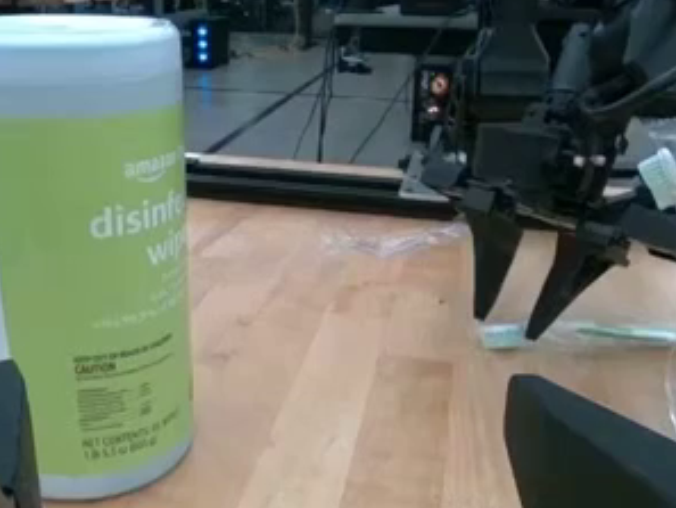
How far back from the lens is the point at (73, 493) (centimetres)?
roughly 33.6 centimetres

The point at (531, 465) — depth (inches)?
roughly 3.9 inches

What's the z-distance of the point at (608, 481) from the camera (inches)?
roughly 3.2 inches

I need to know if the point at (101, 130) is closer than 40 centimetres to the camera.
yes

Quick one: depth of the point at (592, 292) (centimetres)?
roughly 59.5 centimetres

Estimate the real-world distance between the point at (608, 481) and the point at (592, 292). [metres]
roughly 0.541 metres

